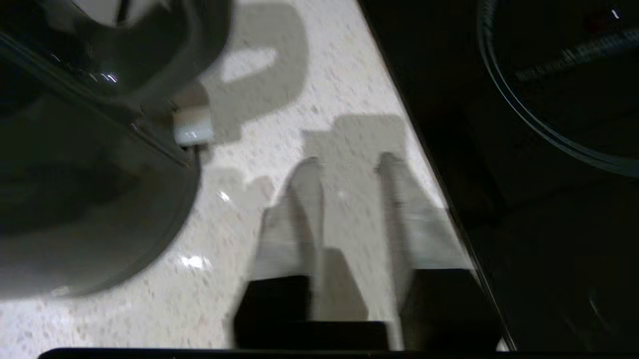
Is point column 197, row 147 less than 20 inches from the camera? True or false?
true
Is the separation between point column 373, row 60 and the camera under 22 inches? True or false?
true
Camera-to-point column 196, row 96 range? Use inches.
8.5
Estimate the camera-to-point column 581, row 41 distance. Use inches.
8.8
